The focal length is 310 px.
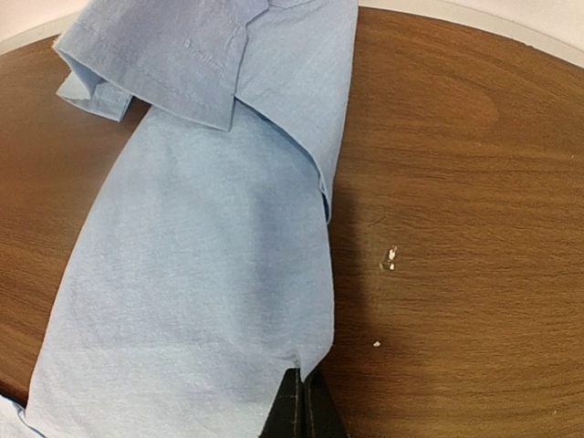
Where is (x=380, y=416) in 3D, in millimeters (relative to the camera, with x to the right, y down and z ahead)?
(37, 88, 113)

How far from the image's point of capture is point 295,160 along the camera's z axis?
0.12 metres

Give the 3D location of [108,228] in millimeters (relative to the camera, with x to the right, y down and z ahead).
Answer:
(-81, 5, 117)

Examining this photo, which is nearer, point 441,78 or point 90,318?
point 90,318

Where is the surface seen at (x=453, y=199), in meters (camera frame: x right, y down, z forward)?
(0.069, -0.008, 0.124)

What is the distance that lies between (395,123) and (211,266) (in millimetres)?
99

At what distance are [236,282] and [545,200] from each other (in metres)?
0.15

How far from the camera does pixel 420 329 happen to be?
0.387 feet

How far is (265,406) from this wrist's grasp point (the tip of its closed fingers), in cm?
2.3

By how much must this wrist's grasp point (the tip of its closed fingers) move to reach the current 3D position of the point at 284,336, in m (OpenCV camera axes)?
(-0.006, -0.012, 0.013)

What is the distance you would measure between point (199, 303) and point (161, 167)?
0.188 feet

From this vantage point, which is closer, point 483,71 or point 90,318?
point 90,318

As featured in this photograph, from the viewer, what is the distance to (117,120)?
0.13 meters

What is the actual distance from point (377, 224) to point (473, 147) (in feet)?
0.20

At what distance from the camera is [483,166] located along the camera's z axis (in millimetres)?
126

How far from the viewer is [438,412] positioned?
112 mm

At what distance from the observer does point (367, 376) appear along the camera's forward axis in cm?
11.6

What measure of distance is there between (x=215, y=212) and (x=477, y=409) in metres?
0.15

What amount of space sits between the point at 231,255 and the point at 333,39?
0.11m

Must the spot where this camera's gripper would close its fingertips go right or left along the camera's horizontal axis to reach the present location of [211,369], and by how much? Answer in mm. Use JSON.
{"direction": "left", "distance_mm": 34}

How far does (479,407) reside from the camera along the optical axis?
11.1 cm

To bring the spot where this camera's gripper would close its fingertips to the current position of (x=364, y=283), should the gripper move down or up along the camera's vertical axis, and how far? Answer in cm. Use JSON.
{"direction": "up", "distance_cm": 2.8}

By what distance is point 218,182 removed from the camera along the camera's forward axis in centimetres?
11.8

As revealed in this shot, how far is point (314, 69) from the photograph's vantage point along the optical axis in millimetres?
124
